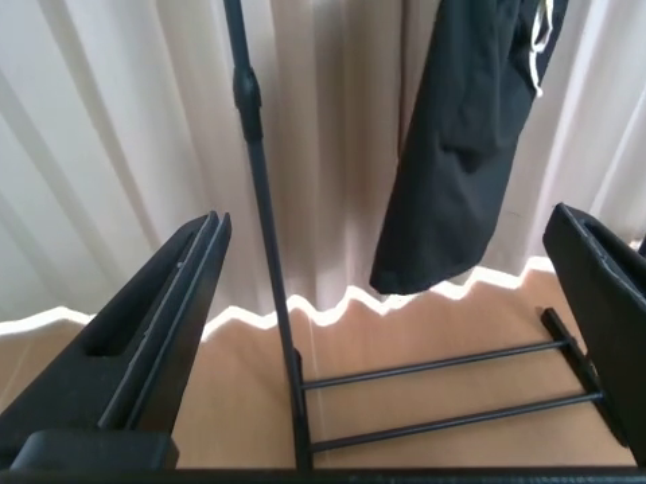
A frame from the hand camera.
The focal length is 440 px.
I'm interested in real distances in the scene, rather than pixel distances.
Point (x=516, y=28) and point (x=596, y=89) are 69 centimeters apart.
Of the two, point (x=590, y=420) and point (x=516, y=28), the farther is point (x=590, y=420).
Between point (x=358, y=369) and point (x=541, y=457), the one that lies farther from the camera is point (x=358, y=369).
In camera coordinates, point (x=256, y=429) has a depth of 110 centimeters.
